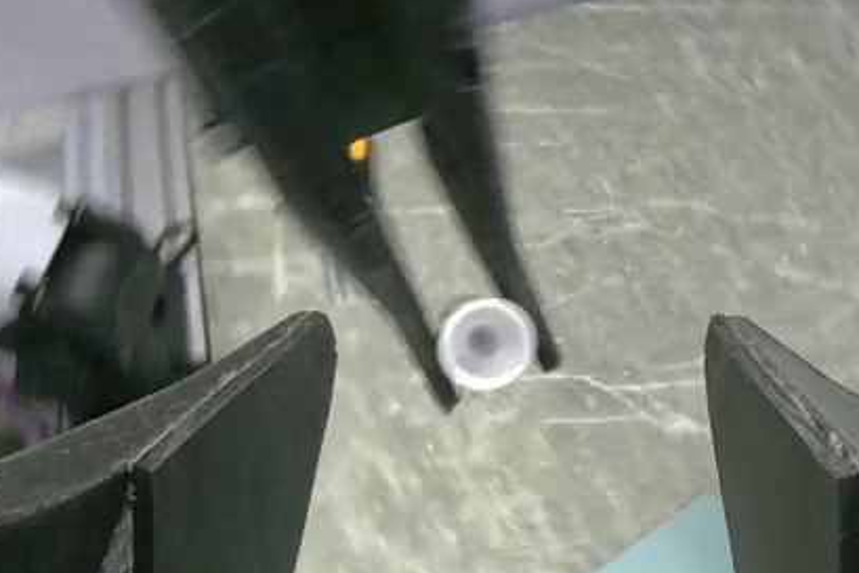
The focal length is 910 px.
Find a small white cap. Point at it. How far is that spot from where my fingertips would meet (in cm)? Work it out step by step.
Where the fingertips would meet: at (521, 337), depth ≈ 14.9 cm
Small white cap: at (486, 347), depth ≈ 20.0 cm
Ahead = object depth - fingertip depth = 20.0 - 14.9 = 5.1 cm
Right of the fingertips ≈ -1.0 cm
Down from the fingertips ≈ 0.9 cm
Total distance = sqrt(ahead^2 + right^2 + down^2) = sqrt(5.1^2 + (-1.0)^2 + 0.9^2) = 5.3 cm
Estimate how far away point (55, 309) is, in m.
0.429
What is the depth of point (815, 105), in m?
0.699
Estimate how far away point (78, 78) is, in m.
0.721
